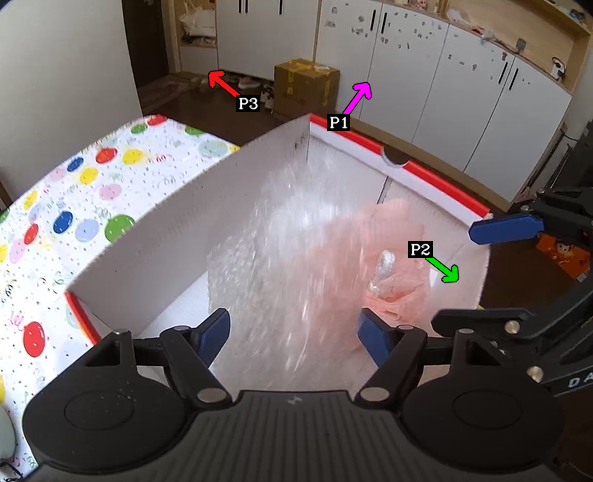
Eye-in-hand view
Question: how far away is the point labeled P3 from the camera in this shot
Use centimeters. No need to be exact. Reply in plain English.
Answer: About 220 cm from the camera.

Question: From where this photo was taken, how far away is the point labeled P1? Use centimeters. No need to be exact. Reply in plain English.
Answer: Depth: 152 cm.

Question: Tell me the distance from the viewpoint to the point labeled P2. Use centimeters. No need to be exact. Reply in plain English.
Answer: Maybe 22 cm.

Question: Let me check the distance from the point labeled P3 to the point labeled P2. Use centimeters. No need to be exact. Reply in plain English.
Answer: Best guess: 276 cm.

